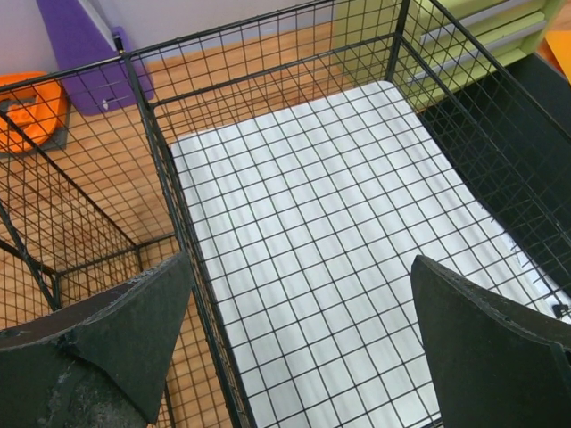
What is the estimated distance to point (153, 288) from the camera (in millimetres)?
113

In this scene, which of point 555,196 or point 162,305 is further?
point 555,196

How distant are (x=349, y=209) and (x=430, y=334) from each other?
0.17 m

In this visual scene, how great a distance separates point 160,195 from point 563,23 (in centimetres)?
71.0

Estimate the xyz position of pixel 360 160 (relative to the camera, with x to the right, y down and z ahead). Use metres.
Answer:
(0.063, -0.044, 0.317)

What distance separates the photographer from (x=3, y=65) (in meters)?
0.56

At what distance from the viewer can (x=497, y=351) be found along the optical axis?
8.2cm

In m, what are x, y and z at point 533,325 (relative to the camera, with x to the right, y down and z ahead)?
(0.055, 0.025, 0.082)

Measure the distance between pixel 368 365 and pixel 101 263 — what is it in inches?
13.94

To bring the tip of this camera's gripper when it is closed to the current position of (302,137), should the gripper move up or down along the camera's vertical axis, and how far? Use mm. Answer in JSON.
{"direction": "up", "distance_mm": 85}

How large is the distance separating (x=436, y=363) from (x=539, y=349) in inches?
2.21

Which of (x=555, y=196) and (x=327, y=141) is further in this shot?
(x=555, y=196)

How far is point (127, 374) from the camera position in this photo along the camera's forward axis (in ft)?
0.32

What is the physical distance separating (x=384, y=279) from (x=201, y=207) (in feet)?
0.48

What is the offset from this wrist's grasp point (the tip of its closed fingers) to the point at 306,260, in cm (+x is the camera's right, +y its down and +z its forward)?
(0.9, 1.4, 12.5)

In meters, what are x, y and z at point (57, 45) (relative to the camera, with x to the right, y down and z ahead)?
(-0.279, -0.207, 0.484)

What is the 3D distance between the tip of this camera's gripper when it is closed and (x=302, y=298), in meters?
0.12

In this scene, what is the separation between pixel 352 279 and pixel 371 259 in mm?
21

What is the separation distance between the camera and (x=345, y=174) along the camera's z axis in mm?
312

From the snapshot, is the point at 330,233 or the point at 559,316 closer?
the point at 330,233

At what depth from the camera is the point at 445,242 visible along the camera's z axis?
0.904ft

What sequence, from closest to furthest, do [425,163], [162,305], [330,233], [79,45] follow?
1. [162,305]
2. [330,233]
3. [425,163]
4. [79,45]

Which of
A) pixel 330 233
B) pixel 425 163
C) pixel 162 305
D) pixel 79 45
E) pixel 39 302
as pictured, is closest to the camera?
pixel 162 305

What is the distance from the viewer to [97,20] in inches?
19.29

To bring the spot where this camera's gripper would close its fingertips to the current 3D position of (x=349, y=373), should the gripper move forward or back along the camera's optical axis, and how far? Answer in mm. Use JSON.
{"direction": "forward", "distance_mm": 79}

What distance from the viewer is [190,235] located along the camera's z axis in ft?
0.94

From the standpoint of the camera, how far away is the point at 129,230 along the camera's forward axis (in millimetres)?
481
